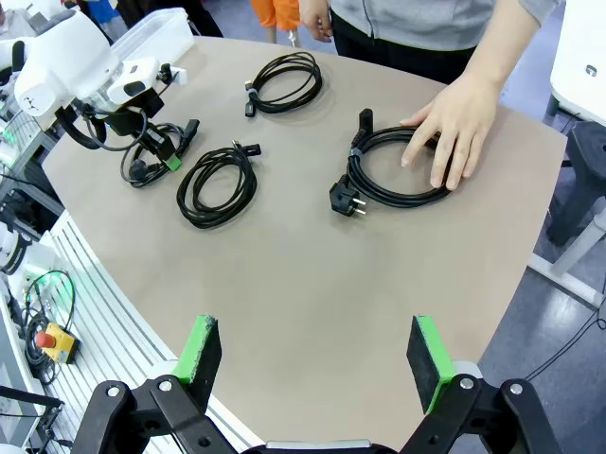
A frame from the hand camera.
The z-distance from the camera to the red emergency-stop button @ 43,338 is 592 mm.
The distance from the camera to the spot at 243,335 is 426 mm.
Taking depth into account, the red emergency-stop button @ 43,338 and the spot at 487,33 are 1028 mm apart.
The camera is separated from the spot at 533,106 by 1464 mm.
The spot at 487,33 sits 384 mm from the camera.
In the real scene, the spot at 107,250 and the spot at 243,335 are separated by 342 mm, point to point.
